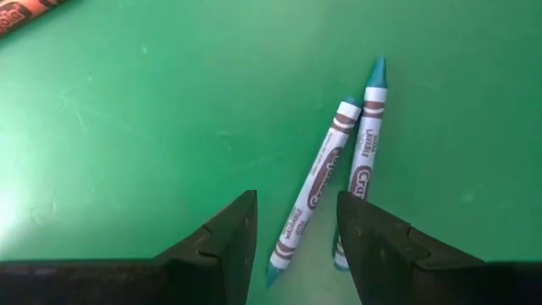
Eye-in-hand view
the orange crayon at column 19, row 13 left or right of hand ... left
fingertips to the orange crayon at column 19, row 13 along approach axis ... 24 mm
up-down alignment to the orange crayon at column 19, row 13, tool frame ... 71 mm up
